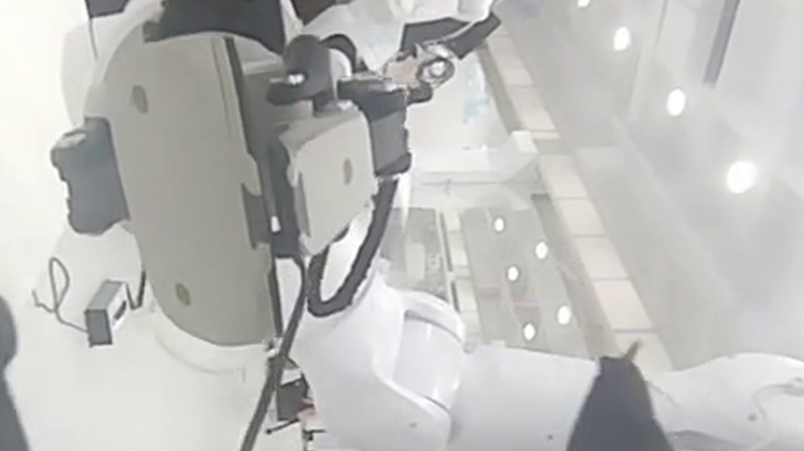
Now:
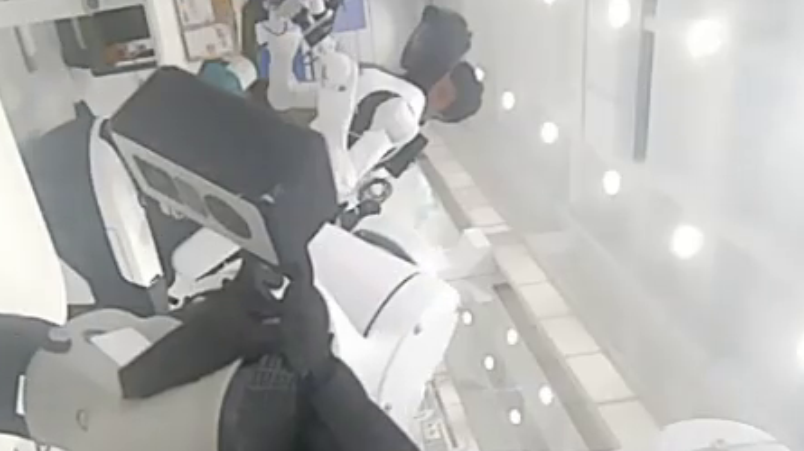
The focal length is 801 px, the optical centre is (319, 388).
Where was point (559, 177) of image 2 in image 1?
[622, 89]
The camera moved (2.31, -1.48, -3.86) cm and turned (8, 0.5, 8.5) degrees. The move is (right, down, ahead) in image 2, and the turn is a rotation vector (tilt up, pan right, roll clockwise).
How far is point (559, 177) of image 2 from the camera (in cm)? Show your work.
In image 1: (622, 89)
Lens distortion: small
Without the rotation = (622, 89) rotated by (-8, -0.5, -8.5) degrees = (564, 173)
Shift in x = 564 - 559 = 5 px, too small to triangulate
Depth: about 659.8 cm
